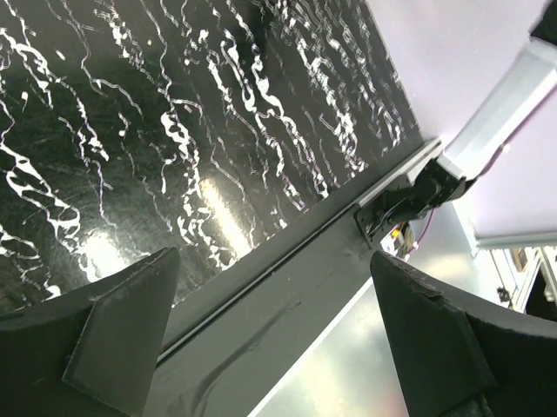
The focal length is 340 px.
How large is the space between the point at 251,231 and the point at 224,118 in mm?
157

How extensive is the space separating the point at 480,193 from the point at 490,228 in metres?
0.10

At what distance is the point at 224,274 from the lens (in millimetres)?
424

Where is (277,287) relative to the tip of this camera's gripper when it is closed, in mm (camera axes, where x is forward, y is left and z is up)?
(316, 2, -84)

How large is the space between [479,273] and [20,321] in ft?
3.21

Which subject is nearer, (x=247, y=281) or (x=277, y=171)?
(x=247, y=281)

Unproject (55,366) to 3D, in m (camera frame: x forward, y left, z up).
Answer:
(0.067, 0.045, -0.031)

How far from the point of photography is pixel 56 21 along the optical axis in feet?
1.15

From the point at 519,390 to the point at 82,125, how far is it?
0.40m

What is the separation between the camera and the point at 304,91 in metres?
0.56

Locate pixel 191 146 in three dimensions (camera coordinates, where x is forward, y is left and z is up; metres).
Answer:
(0.421, 0.110, 0.081)

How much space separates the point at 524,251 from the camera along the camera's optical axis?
3.527 feet

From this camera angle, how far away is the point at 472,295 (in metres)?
0.09

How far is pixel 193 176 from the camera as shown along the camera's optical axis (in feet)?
1.37

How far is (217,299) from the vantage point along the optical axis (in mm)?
412

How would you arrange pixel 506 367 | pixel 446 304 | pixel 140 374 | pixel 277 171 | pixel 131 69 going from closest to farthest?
pixel 506 367
pixel 446 304
pixel 140 374
pixel 131 69
pixel 277 171

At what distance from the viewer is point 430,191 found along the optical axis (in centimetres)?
53.6

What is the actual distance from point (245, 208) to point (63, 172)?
8.34 inches

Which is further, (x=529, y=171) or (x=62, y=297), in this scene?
(x=529, y=171)

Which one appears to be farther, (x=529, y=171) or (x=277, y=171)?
(x=529, y=171)

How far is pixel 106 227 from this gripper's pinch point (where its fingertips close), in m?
0.27

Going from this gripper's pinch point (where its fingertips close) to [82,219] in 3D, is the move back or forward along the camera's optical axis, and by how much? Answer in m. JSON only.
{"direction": "forward", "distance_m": 0.186}

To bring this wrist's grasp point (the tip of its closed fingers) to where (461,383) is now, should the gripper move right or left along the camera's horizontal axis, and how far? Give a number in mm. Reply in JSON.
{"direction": "right", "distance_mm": 44}

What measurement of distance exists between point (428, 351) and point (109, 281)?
93mm

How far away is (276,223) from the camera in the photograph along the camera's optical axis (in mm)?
484

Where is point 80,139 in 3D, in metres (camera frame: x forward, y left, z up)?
(0.346, 0.205, 0.074)

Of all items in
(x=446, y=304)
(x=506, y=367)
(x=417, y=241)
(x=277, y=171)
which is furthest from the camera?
(x=417, y=241)
